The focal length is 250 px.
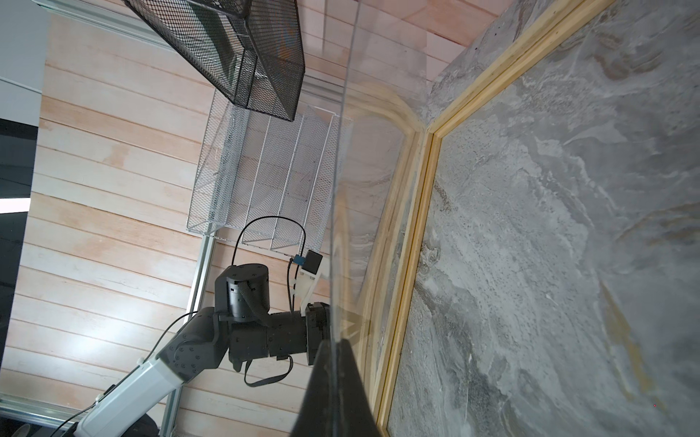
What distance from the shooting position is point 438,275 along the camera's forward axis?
0.29 meters

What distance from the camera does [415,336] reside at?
1.024 feet

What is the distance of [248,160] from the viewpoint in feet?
2.07

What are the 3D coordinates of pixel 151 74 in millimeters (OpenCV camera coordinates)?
(-474, -345, 641)

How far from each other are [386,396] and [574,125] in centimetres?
34.6

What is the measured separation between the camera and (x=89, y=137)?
2.150 ft

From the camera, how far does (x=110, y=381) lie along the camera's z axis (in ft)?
2.37

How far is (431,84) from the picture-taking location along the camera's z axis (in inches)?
19.25

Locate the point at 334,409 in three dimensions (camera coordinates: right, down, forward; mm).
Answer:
(0, 48, 63)

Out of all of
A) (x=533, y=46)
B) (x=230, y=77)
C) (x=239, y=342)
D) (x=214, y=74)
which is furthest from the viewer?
(x=230, y=77)

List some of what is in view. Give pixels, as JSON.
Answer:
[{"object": "clear pane", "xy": [371, 189]}]

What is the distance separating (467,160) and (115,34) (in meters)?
0.88

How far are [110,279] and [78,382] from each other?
1.030 ft

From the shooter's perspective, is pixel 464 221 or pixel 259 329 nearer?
pixel 464 221

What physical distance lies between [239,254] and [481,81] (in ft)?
2.17

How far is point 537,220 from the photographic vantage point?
0.18m

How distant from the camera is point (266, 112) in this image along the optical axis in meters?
0.52

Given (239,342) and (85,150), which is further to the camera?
(85,150)
